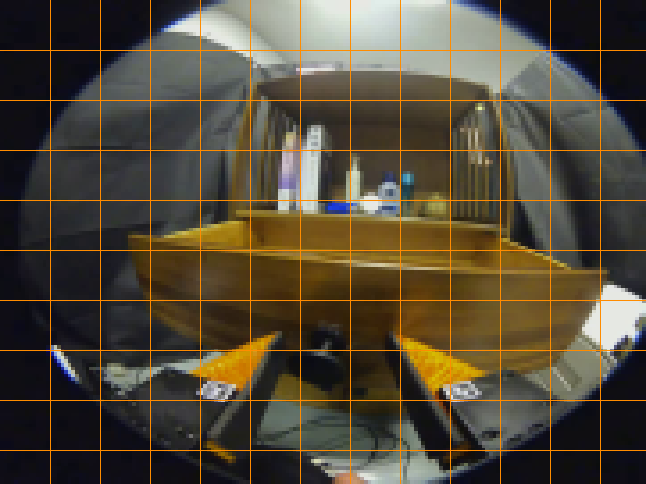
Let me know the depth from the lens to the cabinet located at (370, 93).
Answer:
43.5 cm
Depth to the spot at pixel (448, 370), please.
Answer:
8.0 cm
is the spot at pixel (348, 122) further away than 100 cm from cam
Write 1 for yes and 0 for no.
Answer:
0
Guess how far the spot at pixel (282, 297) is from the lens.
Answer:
14.6 cm
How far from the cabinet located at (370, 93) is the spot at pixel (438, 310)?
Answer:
58.6 cm
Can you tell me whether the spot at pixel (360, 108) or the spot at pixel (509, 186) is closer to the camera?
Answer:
the spot at pixel (509, 186)
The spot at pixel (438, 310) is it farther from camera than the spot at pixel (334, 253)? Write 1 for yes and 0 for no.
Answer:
0
